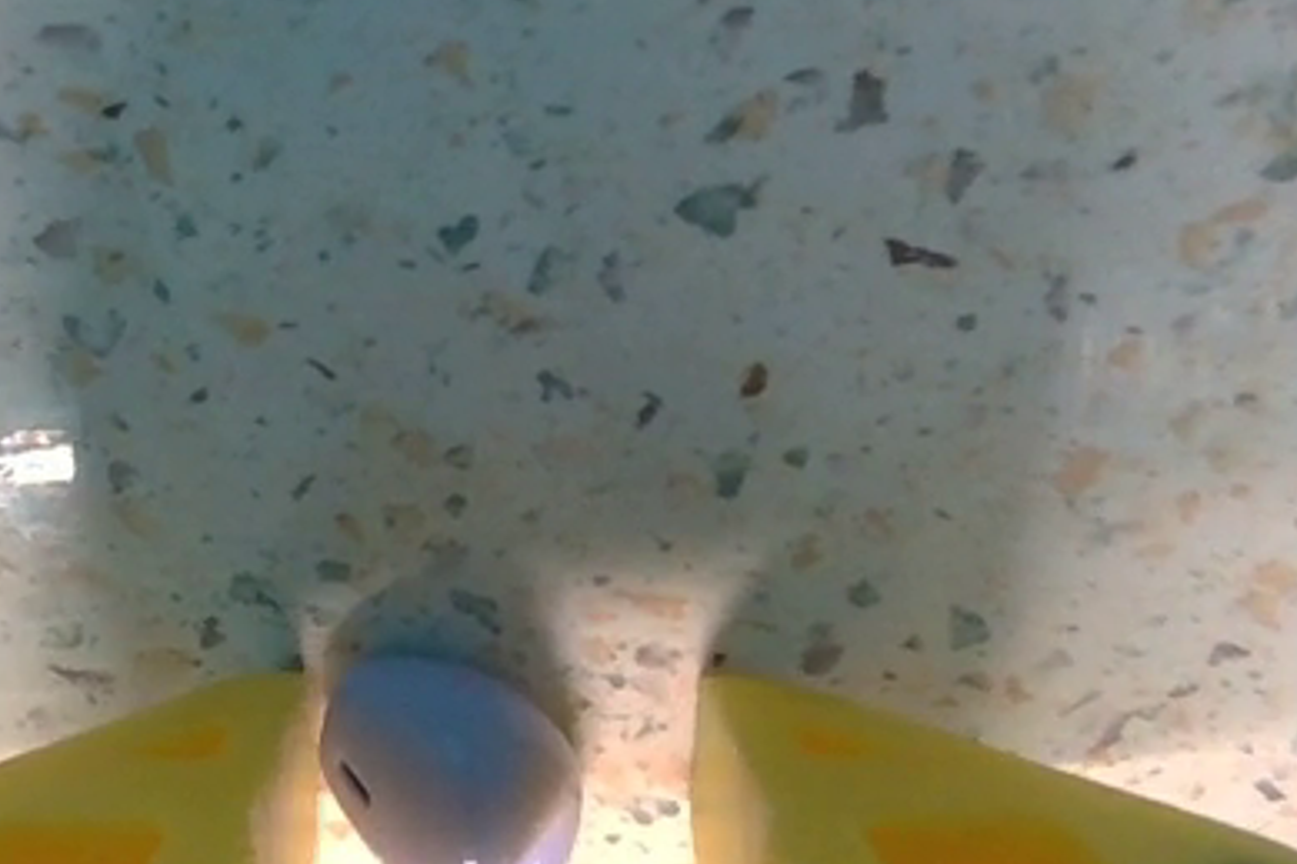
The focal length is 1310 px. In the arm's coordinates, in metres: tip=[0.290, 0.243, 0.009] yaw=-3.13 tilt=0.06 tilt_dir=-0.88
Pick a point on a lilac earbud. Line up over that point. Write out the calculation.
Lilac earbud: pixel (451, 782)
Where the gripper would land: (504, 738)
Offset right in the image ≈ -0.003 m
Offset up in the image ≈ 0.004 m
Image right, in the arm's axes = (cos(yaw), sin(yaw)) = (cos(-3.13), sin(-3.13)) = (-1.000, -0.012)
Image up, in the arm's axes = (-sin(yaw), cos(yaw)) = (0.012, -1.000)
Move = offset right × image right + offset up × image up = -0.003 × (-1.000, -0.012) + 0.004 × (0.012, -1.000) = (0.003, -0.004) m
Target = tip + move = (0.290, 0.243) + (0.003, -0.004) = (0.293, 0.239) m
Distance to move = √(0.003² + (-0.004)²) = 0.005 m
Lined up to begin with (within 0.02 m)? 0.005 < 0.02, so yes
